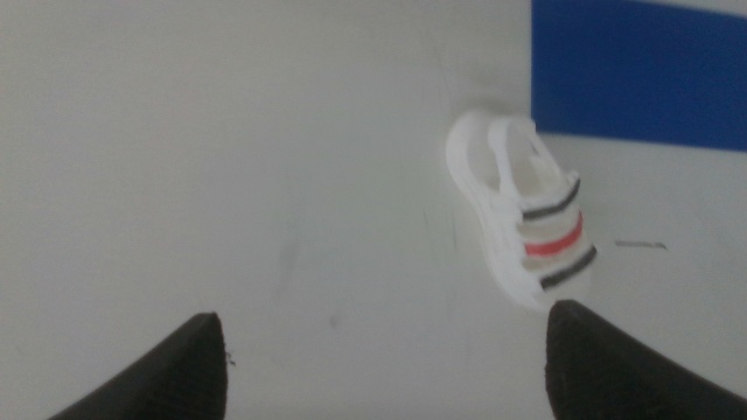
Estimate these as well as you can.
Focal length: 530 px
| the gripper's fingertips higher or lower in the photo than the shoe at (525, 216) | Lower. |
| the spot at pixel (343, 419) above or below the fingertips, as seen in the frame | Below. |
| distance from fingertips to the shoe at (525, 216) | 185 mm. |
